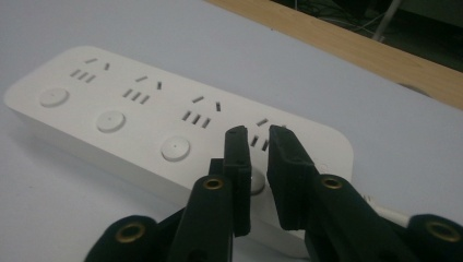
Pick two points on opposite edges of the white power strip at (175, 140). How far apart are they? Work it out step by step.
Physical span ≈ 6.9 cm
Edge pixels: (153, 192), (201, 84)
Apparent span = √((201 − 153)² + (192 − 84)²) = 118 px
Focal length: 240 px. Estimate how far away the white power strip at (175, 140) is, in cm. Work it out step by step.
Distance = focal length × physical span / apparent span = 240 × 6.9 / 118 = 14.0 cm
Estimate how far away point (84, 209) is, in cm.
13.1
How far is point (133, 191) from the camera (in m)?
0.14
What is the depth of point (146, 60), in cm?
21.3
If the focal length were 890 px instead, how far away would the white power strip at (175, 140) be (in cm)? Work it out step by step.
Distance = focal length × physical span / apparent span = 890 × 6.9 / 118 = 52.0 cm
